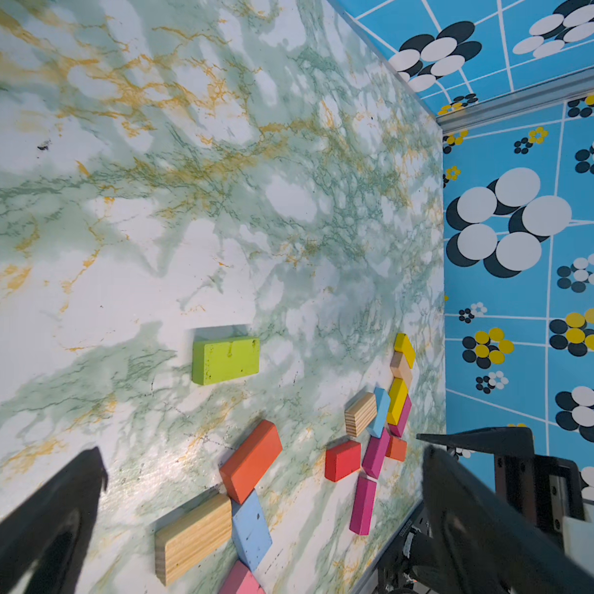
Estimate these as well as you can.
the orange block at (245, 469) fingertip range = 0.212 meters
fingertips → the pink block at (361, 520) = 0.432 meters
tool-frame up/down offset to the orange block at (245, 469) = Down by 0.174 meters
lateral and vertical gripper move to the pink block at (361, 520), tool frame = Right by 0.135 meters, down by 0.365 meters
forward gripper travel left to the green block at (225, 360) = 0.148 meters
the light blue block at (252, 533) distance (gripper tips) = 0.248 meters
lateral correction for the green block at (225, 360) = Left
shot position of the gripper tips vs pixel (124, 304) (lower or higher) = Lower
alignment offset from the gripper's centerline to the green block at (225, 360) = Left by 0.023 meters, down by 0.086 meters
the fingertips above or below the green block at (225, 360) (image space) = Below
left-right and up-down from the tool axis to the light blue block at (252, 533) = Left by 0.003 meters, down by 0.226 meters
